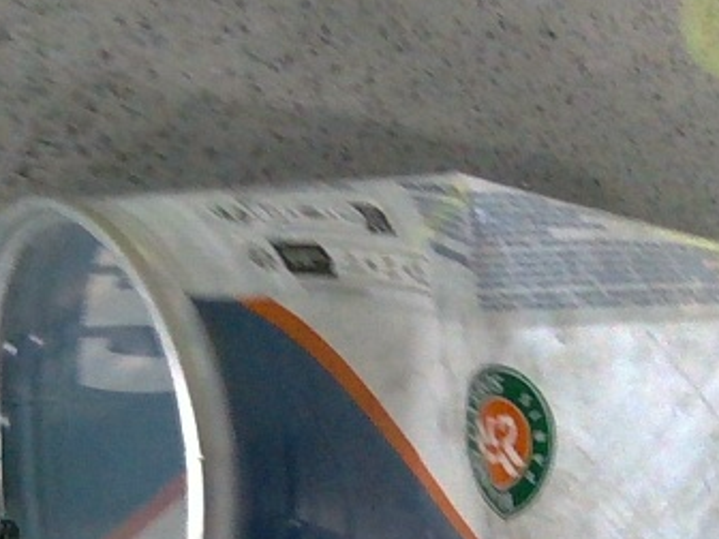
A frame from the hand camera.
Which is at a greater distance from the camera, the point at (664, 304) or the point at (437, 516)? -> point at (664, 304)
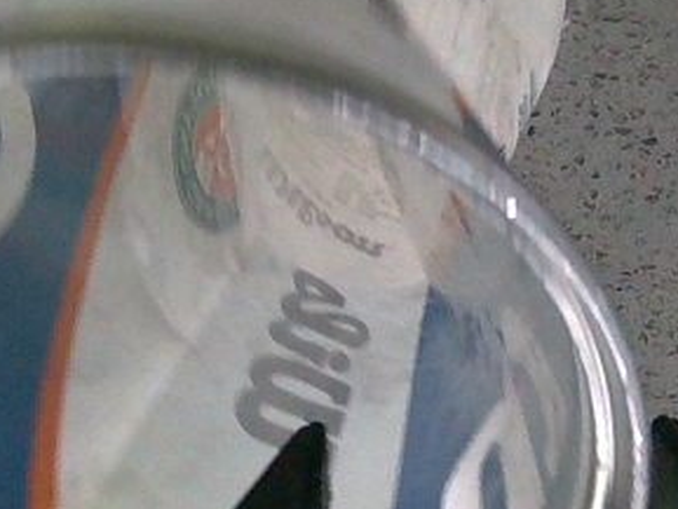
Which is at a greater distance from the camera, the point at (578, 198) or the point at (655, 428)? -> point at (578, 198)
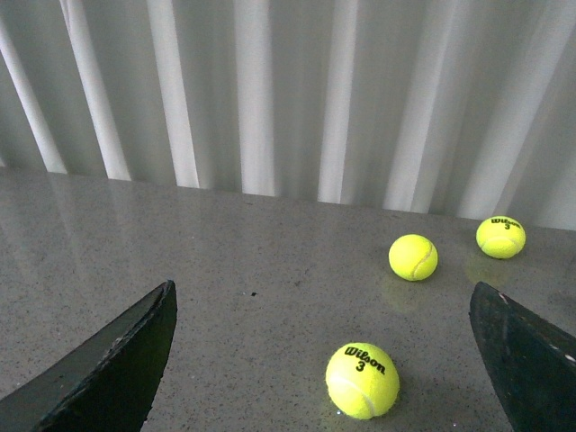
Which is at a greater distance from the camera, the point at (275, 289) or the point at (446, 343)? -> point at (275, 289)
